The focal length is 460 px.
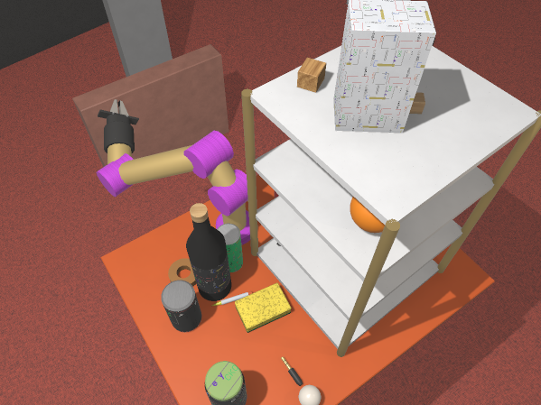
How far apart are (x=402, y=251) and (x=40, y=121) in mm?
2405

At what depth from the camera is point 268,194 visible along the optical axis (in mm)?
1189

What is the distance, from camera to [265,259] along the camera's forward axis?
1.064m

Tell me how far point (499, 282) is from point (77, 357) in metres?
1.768

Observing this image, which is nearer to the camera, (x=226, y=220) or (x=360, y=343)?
(x=360, y=343)

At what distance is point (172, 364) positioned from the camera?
93.5 centimetres

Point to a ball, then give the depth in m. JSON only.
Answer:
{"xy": [310, 397], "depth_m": 0.860}

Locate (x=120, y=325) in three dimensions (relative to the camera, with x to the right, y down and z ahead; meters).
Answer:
(-0.608, 0.498, 1.859)

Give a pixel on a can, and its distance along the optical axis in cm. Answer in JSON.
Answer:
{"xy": [181, 306], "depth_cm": 88.0}

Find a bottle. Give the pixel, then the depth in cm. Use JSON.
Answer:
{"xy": [208, 256], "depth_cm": 86.0}

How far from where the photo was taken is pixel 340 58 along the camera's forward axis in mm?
607

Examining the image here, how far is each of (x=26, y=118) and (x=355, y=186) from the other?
8.160ft

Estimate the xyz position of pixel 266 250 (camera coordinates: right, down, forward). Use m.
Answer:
(-0.008, 0.113, 1.078)

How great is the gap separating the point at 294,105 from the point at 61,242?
1750 millimetres

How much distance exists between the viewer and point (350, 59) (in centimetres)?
54.5

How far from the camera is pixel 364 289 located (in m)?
0.686

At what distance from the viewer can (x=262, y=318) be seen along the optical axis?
0.965m

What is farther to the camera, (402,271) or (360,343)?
(360,343)

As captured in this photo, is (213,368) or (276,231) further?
(276,231)

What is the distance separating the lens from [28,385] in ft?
5.648
